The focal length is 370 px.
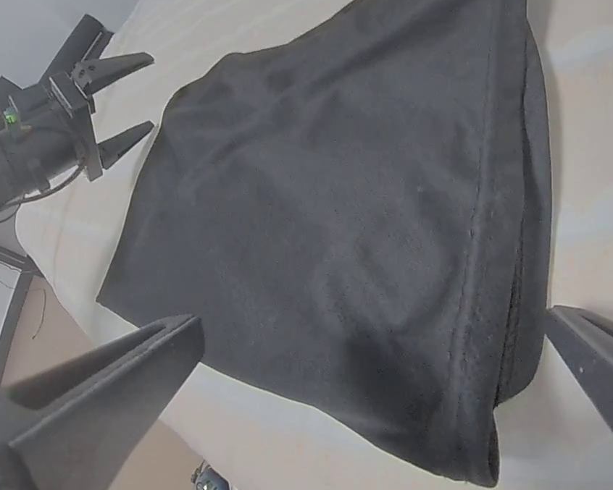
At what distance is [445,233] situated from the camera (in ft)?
0.416

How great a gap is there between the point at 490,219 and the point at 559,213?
0.026m

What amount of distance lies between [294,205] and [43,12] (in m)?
3.011

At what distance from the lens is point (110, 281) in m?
0.306

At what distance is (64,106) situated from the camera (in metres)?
0.289

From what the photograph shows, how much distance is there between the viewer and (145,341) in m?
0.087

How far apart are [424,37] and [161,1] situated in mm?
882

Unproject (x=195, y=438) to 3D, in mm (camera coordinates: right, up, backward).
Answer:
(-64, -113, -215)

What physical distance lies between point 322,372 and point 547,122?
0.418 ft

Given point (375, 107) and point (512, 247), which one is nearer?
point (512, 247)

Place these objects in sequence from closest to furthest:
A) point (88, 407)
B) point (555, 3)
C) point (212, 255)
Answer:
point (88, 407) → point (555, 3) → point (212, 255)

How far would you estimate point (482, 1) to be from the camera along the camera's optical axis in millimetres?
129

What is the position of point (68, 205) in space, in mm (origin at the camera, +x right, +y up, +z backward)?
(-370, 41, -547)

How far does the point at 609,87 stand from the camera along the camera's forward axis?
105mm

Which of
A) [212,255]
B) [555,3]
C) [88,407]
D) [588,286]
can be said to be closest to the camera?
[88,407]

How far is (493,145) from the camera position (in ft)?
0.391

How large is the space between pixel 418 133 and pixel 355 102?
43 millimetres

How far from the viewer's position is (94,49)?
81.65 inches

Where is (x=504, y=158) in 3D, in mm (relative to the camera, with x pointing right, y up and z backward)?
(68, 27, -116)

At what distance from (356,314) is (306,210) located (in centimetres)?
5.4

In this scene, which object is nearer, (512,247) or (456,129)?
(512,247)

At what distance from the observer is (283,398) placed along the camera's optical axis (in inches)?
6.64

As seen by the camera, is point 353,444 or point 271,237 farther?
point 271,237
